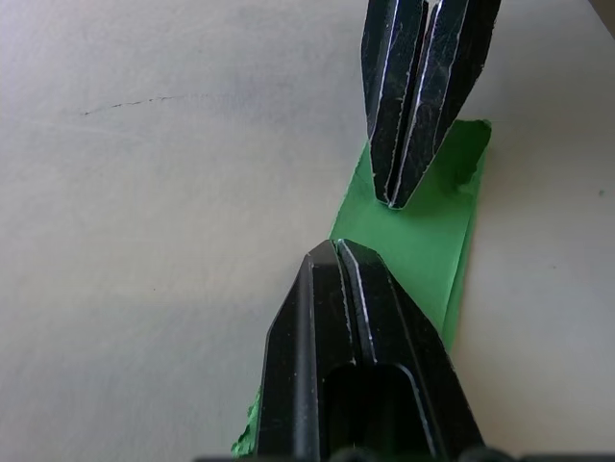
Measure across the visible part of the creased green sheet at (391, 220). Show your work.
True span: about 3.7 cm
Edge pixels: (339, 211), (470, 235)
Span in the image = sqrt((470 - 339)^2 + (235 - 211)^2) = 133 px
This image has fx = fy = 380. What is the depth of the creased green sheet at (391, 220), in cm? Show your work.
Distance from the camera = focal length * true span / span in the image = 380 * 3.7 / 133 = 10.6 cm
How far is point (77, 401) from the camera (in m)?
0.09
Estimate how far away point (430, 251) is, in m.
0.10
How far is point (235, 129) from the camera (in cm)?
12.4
